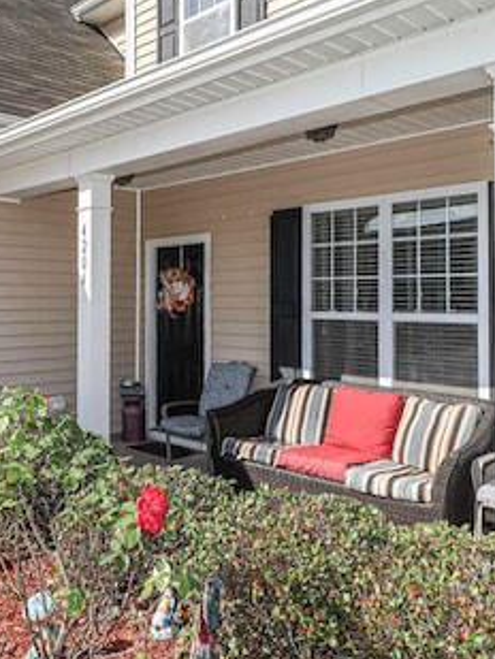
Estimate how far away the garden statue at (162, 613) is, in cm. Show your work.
Edges: (167, 586), (167, 640)
Real size ≈ 23.0 cm
Size in pixels = 640 − 586 = 54 px
Focal length ≈ 660 px
Depth = focal length × real size ÷ size in pixels = 660 × 23.0 ÷ 54 = 281.1 cm
